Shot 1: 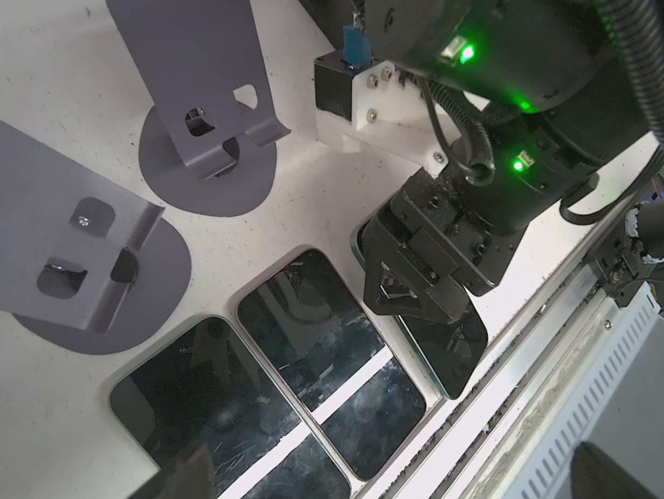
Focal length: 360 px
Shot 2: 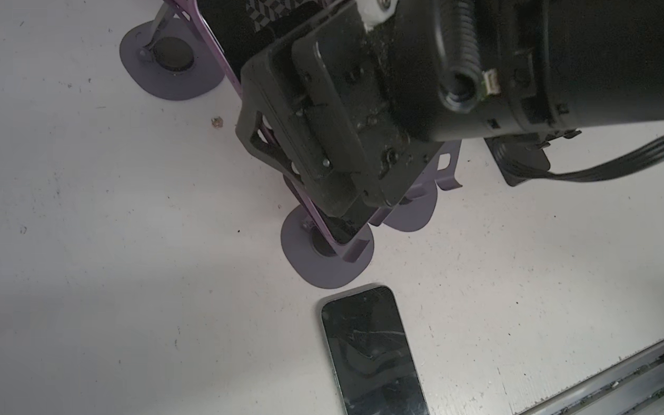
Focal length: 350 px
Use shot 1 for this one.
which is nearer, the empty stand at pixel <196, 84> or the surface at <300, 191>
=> The empty stand at pixel <196, 84>
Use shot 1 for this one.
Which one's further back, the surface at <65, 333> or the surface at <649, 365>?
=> The surface at <649, 365>
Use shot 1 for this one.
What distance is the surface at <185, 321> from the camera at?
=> 240 mm
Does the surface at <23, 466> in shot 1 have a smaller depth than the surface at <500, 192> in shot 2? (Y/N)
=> Y
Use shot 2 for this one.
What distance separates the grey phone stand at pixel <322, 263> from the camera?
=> 323 mm
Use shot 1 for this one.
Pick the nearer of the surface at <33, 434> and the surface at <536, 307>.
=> The surface at <33, 434>
